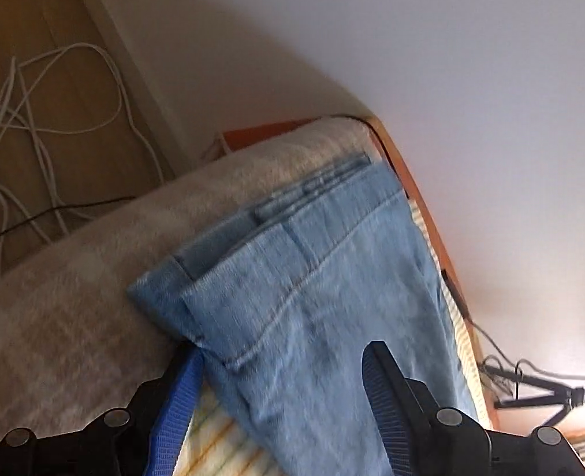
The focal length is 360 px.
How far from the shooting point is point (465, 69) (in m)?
0.311

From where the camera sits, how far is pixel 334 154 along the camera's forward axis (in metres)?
0.229

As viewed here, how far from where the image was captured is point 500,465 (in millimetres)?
55

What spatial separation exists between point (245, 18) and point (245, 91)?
100 mm

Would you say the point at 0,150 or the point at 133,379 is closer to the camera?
the point at 133,379

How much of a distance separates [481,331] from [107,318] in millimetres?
501

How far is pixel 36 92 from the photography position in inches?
15.24

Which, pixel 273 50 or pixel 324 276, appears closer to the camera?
pixel 324 276

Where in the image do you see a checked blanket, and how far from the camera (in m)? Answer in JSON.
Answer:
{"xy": [2, 335], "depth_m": 0.071}

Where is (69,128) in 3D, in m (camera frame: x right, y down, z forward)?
(-0.319, -0.162, 0.422)

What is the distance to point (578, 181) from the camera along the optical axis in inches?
11.87

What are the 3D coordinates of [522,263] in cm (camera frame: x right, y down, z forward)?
(29.2, 2.9, 38.1)

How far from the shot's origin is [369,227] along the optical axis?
0.209m

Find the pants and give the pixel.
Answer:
(325, 299)

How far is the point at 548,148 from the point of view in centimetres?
30.6

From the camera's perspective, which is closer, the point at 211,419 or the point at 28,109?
the point at 211,419

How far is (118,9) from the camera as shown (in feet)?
1.461

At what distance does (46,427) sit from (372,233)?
18.8cm
